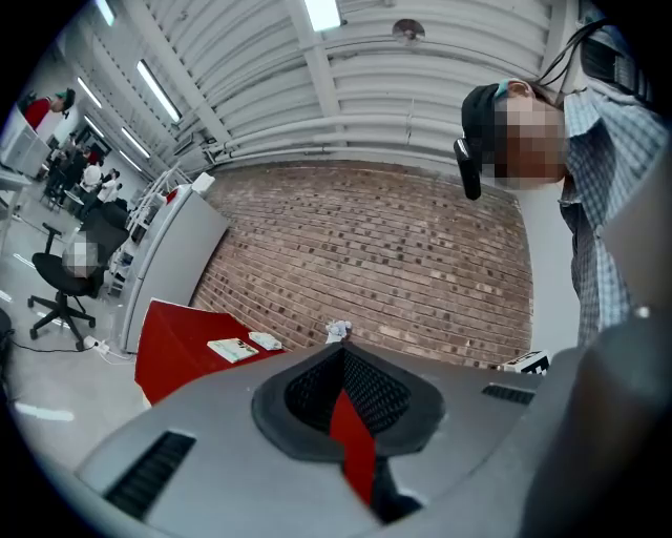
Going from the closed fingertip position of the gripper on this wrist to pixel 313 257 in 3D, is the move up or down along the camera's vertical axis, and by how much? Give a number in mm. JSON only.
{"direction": "up", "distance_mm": 103}

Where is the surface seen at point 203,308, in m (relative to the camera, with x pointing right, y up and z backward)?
(-1.239, -0.401, -1.168)

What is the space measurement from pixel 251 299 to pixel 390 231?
1.141m

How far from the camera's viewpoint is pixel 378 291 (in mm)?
942

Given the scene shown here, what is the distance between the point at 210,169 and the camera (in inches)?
94.58

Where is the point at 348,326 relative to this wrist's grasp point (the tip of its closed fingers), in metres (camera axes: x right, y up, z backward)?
(0.046, -0.287, -0.732)

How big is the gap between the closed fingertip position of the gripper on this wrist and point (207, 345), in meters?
0.737

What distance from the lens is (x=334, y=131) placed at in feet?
4.443

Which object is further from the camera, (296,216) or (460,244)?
(296,216)

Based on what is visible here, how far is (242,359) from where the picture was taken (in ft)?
1.810

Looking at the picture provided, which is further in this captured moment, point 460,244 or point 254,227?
point 254,227

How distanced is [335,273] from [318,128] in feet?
5.048

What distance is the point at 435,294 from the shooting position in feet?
2.812

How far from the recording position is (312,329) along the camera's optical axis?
3.067 feet

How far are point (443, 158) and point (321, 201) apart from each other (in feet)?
3.784

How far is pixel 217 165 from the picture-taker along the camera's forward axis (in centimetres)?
238.3

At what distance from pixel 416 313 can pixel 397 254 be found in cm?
39.0

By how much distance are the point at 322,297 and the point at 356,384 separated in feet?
3.042

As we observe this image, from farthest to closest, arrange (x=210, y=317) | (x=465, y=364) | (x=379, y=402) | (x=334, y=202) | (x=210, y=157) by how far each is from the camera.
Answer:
1. (x=210, y=157)
2. (x=334, y=202)
3. (x=210, y=317)
4. (x=465, y=364)
5. (x=379, y=402)

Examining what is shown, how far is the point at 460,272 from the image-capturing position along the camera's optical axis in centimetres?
86.6

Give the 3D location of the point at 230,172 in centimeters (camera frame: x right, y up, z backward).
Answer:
(-176.3, 150.8, -208.2)

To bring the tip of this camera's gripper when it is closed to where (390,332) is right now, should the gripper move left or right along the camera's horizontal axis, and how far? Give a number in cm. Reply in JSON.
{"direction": "right", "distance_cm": 28.7}

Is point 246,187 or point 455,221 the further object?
point 246,187

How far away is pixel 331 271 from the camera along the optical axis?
1056 mm

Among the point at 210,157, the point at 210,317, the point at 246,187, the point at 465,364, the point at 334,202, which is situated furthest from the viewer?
the point at 210,157

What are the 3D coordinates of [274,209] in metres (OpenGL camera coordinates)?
(-0.614, 0.534, -1.422)

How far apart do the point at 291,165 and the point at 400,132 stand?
1.258 meters
